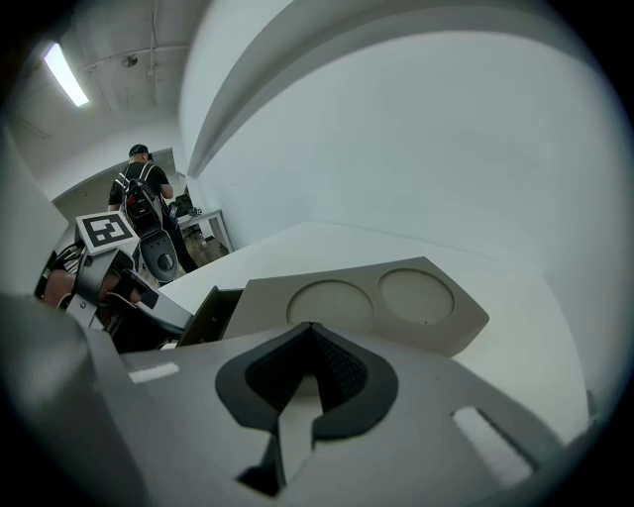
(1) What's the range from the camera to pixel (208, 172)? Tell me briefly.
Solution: Pixel (208, 172) lies at roughly 145.7cm from the camera.
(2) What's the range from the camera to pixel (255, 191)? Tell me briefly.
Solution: Pixel (255, 191) lies at roughly 84.1cm from the camera.
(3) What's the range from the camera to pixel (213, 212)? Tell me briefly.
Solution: Pixel (213, 212) lies at roughly 154.5cm from the camera.
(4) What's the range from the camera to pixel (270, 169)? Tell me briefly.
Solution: Pixel (270, 169) lies at roughly 65.6cm from the camera.
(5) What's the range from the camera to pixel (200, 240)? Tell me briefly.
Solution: Pixel (200, 240) lies at roughly 301.4cm from the camera.
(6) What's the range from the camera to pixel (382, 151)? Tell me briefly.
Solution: Pixel (382, 151) lies at roughly 32.7cm from the camera.
